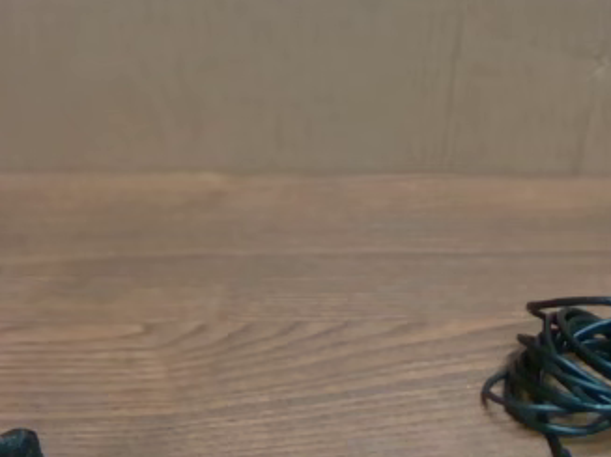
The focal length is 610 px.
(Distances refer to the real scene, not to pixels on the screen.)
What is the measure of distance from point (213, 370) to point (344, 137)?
0.323 meters

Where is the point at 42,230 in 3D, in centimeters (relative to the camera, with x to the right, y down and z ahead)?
(-21.6, 0.2, 51.6)

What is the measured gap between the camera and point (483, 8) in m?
0.560

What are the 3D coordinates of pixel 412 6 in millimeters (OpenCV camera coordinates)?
(99, -204, 560)

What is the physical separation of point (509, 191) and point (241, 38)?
29.5 cm

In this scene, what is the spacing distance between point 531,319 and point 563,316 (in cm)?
5.7

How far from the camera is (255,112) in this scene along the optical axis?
0.604 metres

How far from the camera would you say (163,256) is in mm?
479

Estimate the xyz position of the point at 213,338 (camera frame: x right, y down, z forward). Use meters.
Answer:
(-0.057, 0.070, 0.388)

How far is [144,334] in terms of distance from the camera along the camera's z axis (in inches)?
15.45

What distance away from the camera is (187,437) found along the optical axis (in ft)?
1.034

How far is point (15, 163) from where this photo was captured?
62.5 centimetres

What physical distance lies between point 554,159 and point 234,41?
34.6cm

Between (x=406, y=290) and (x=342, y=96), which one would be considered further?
(x=342, y=96)

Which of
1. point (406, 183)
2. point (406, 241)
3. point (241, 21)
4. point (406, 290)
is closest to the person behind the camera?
point (406, 290)

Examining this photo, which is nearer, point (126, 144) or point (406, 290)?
point (406, 290)

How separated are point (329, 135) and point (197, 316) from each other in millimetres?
273

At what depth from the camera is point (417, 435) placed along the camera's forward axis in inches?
12.36

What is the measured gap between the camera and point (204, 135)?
61.3 cm

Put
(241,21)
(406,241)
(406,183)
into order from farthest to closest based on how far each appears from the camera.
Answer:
(406,183) > (241,21) > (406,241)

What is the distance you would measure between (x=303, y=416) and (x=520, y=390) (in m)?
0.123

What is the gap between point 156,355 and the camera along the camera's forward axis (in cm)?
37.3

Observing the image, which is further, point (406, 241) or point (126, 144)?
point (126, 144)
